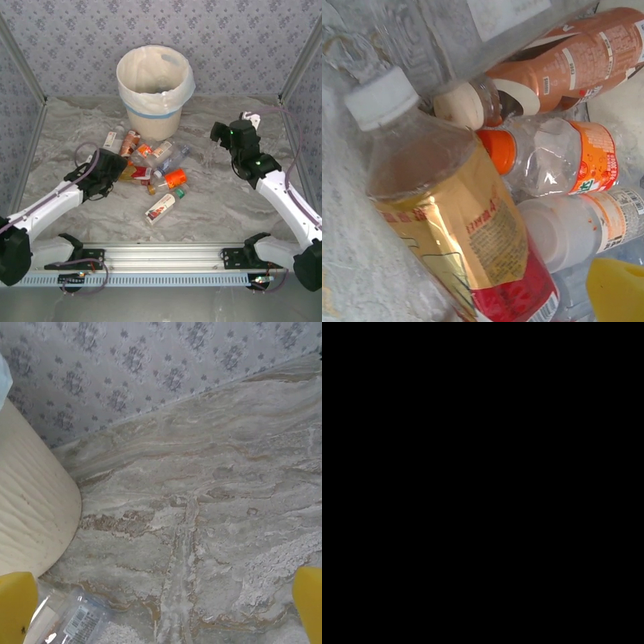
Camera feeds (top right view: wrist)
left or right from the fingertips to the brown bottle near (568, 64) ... Right
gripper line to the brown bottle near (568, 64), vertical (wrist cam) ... 5.5cm up
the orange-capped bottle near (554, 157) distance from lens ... 19.6cm
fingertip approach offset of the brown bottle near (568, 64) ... 11.6cm
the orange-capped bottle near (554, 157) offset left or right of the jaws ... 7.5cm right
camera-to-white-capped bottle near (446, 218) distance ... 12.5cm
